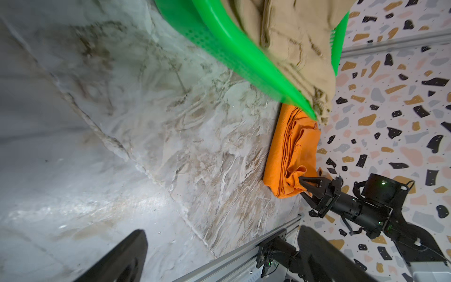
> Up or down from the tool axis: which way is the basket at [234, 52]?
up
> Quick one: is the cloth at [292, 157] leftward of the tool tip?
no
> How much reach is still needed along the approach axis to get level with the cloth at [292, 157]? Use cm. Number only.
28.8
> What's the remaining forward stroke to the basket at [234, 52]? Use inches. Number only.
2.4
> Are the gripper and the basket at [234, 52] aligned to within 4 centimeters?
no
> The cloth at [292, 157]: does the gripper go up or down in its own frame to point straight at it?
down
